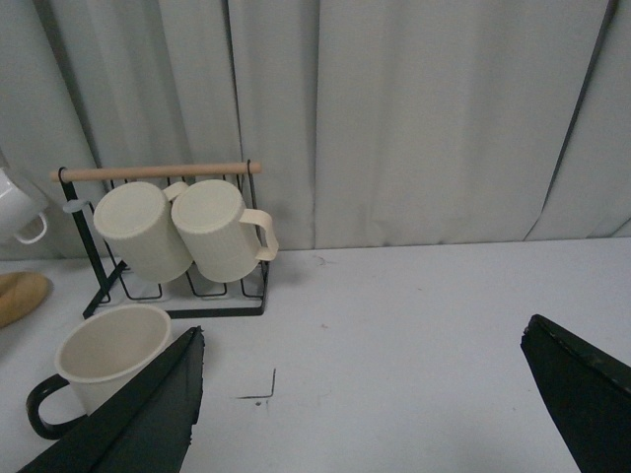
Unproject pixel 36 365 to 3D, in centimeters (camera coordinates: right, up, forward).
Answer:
(-31.4, -13.9, 43.7)

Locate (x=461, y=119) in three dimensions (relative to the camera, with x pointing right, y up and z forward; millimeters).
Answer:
(184, 154, 494)

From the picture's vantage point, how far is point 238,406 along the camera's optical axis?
382mm

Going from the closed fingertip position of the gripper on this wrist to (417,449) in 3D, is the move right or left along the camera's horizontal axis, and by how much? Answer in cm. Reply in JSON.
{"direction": "right", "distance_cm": 8.1}

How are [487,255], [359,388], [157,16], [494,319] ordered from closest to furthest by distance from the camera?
1. [359,388]
2. [157,16]
3. [494,319]
4. [487,255]

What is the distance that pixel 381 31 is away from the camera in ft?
1.405

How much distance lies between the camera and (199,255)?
42.5cm

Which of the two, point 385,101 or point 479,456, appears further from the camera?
point 385,101

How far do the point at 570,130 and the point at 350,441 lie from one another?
476mm

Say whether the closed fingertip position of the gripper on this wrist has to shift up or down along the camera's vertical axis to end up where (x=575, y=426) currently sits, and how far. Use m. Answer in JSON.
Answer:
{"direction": "down", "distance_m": 0.017}

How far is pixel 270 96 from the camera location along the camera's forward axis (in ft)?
1.534

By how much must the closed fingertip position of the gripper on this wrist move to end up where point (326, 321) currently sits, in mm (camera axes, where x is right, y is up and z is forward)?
(5, -77, 384)

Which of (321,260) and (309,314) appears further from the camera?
(321,260)

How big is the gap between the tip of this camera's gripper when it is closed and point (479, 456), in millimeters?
313

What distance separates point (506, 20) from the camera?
42.9 cm

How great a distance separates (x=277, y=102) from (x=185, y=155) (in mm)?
143

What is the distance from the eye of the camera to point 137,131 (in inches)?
19.16

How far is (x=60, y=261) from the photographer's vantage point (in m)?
0.621

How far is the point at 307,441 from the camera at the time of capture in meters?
0.349

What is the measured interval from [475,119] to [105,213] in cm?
44.9

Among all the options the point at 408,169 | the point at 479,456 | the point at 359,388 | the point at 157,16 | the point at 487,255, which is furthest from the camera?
the point at 487,255

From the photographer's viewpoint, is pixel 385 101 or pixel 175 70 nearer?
pixel 175 70

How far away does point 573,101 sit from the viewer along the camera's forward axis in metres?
0.479

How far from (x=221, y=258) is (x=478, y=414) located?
0.987ft

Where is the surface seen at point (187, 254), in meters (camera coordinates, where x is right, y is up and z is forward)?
(-0.148, -0.016, 0.452)

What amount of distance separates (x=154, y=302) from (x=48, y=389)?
205mm

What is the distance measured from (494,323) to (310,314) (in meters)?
0.224
